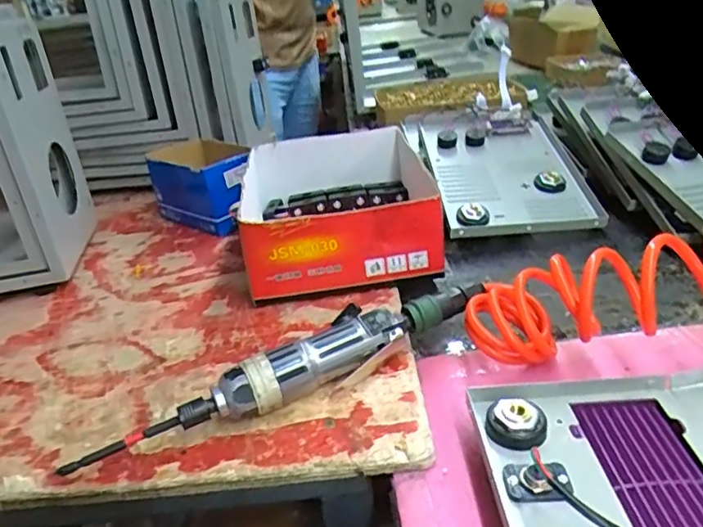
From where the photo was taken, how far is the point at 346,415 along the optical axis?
1.399 ft

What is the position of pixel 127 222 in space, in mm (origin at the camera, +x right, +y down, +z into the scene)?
(-345, -62, 880)

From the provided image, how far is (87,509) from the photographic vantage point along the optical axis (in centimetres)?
40.1

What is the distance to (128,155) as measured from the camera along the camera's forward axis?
100.1cm

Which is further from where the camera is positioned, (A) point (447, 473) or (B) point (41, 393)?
(B) point (41, 393)

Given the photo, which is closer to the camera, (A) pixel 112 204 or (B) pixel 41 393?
(B) pixel 41 393

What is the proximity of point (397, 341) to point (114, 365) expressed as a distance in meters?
0.266

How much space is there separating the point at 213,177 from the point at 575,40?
112.9cm

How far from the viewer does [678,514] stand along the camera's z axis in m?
0.324

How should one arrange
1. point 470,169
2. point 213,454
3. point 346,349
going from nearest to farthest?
point 213,454 < point 346,349 < point 470,169

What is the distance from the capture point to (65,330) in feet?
1.972

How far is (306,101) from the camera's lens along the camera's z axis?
68.15 inches

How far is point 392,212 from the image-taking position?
52.6cm

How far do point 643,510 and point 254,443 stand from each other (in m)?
0.252

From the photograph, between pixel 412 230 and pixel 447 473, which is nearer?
pixel 447 473

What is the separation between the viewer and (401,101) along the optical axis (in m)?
1.076

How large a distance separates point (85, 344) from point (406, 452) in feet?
1.158

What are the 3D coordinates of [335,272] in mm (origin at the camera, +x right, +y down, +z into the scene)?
(-15, 9, 569)

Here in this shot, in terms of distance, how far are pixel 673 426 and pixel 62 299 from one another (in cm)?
61.8

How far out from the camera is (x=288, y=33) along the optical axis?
1.504m

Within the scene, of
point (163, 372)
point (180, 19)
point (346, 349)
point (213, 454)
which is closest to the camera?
point (213, 454)

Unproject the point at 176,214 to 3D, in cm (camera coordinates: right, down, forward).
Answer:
(-26.0, -7.2, 84.8)

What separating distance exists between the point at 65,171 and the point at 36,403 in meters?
0.535
